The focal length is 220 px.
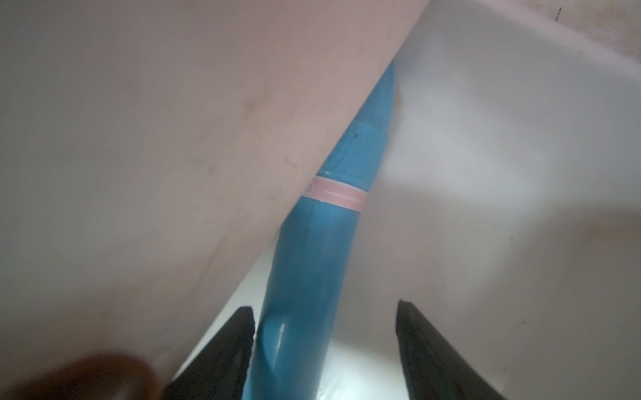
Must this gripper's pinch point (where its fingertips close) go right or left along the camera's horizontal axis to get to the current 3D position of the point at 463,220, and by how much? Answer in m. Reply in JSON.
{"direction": "right", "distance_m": 0.086}

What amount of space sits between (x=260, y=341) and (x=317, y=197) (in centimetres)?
6.2

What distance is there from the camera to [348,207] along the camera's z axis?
101mm

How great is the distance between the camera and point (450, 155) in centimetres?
13.5

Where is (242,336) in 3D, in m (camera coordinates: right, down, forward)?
(-0.029, 0.048, 0.082)

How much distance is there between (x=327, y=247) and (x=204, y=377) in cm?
5.6

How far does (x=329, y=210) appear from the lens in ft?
0.319

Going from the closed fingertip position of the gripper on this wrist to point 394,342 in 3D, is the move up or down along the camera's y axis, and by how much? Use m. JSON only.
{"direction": "down", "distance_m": 0.039}

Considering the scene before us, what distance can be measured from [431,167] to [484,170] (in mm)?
31

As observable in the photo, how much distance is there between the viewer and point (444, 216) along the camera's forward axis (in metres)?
0.139

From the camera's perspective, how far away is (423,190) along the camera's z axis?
137 mm

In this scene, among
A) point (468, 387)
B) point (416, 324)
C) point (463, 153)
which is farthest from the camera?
point (463, 153)

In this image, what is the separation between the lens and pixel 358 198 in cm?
10.5

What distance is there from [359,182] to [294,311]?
60 millimetres

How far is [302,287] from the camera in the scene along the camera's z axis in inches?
3.77

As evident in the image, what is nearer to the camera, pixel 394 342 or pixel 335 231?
pixel 335 231

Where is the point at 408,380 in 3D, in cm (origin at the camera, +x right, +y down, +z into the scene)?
(3.3, 6.5, 8.5)

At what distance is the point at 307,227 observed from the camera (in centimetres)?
9.6

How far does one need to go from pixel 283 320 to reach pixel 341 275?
31mm

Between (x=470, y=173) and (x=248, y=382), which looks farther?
(x=470, y=173)

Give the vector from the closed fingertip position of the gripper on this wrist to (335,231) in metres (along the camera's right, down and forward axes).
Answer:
(0.005, -0.037, 0.004)

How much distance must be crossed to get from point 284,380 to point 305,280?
36mm

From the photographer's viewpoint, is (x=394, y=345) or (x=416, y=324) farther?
(x=394, y=345)

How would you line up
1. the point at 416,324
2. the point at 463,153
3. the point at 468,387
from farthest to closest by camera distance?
1. the point at 463,153
2. the point at 416,324
3. the point at 468,387

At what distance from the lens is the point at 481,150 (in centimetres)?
13.5

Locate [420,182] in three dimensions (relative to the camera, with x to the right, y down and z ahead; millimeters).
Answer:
(60, -8, 137)

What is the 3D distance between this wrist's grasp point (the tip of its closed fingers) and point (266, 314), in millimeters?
25
